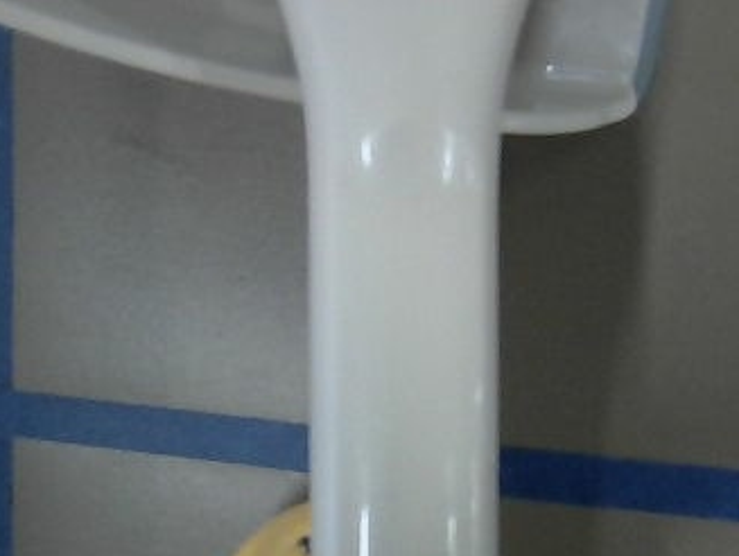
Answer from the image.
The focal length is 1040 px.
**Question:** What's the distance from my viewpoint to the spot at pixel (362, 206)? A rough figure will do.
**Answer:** 12 centimeters.

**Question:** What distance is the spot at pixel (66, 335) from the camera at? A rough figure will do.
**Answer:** 20 centimeters.

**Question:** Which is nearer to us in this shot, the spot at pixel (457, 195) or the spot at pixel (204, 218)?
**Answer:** The spot at pixel (457, 195).

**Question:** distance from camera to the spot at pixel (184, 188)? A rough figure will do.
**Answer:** 19 centimeters.

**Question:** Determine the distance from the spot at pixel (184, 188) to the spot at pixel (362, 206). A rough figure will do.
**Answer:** 8 centimeters.

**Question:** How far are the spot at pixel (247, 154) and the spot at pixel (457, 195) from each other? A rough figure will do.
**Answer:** 8 centimeters.

